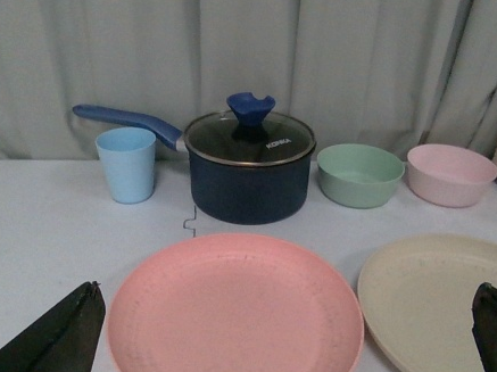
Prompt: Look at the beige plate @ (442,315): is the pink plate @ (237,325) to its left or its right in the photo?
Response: left

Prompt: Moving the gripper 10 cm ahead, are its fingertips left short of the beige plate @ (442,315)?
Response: yep

